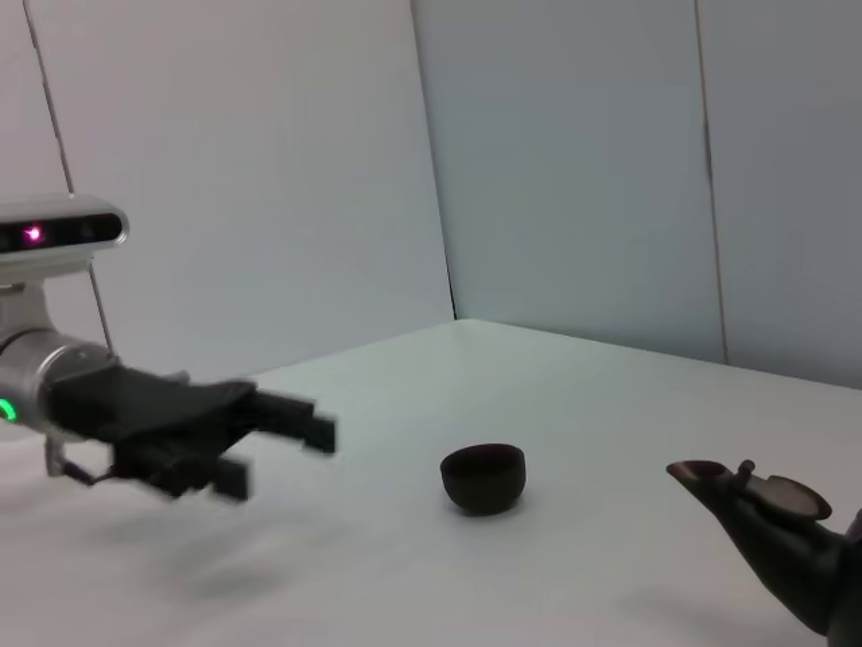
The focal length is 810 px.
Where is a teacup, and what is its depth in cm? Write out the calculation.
Pixel: (484, 477)
Endpoints: (442, 479), (525, 479)
Apparent span = 525 - 442 = 83 px
True span ≈ 4.9 cm
Depth = focal length × true span / apparent span = 810 × 4.9 / 83 = 47.8 cm
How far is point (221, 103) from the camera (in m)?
0.830
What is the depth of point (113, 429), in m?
0.402
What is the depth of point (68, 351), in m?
0.437
